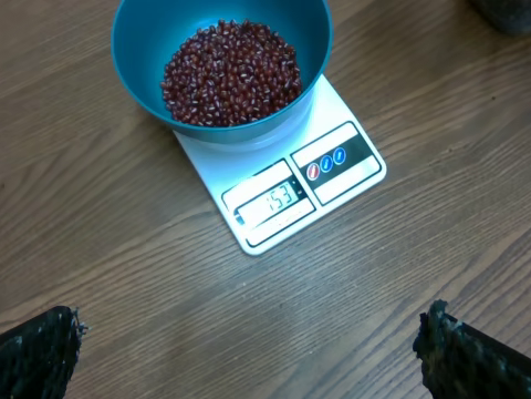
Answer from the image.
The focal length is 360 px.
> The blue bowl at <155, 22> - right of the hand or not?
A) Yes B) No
B
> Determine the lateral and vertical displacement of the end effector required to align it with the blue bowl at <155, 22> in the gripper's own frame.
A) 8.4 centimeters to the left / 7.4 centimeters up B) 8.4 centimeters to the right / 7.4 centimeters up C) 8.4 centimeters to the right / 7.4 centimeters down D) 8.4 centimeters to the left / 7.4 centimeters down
A
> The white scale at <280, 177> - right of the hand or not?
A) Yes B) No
A
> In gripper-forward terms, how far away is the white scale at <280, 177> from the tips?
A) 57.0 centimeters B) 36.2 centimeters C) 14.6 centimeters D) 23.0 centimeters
D
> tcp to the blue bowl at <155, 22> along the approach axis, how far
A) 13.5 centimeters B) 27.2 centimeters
B
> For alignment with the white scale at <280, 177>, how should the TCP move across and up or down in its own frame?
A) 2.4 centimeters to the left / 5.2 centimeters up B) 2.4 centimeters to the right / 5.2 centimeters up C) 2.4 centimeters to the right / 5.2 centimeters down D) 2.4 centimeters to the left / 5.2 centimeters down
C
